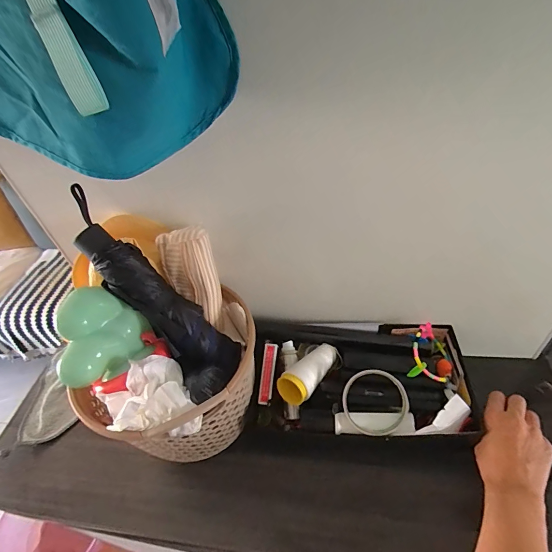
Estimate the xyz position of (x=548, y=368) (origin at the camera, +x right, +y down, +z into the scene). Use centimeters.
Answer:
(45.1, 15.2, 57.4)

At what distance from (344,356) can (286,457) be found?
0.176m

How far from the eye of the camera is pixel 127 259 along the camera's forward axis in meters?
0.418

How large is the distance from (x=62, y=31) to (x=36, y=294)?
5.094 feet

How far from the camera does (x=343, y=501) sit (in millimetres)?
471

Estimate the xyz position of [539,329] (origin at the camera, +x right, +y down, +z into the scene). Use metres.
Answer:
(0.406, 0.082, 0.535)

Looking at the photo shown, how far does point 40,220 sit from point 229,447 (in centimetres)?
44.1

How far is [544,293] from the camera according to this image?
1.602 feet

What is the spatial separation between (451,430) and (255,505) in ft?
0.940

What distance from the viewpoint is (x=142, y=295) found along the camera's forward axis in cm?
42.8

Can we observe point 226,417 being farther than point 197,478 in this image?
No

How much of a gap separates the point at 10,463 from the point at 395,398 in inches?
24.85

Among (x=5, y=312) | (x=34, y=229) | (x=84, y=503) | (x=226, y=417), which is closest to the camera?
(x=226, y=417)

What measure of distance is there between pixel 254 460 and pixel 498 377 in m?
0.437

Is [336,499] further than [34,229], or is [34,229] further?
[34,229]

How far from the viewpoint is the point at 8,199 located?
159.2 cm

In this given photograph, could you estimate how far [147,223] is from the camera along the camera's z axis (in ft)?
1.567

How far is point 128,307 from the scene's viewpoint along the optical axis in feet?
1.476

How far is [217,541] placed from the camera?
46.5 centimetres

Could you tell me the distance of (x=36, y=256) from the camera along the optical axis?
1.691 metres

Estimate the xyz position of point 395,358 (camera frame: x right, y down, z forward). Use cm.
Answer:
(18.1, 12.5, 52.8)

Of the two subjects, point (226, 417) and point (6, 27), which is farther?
point (226, 417)

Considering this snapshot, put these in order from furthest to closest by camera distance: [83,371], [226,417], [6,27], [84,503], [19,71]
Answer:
[84,503] → [226,417] → [83,371] → [19,71] → [6,27]
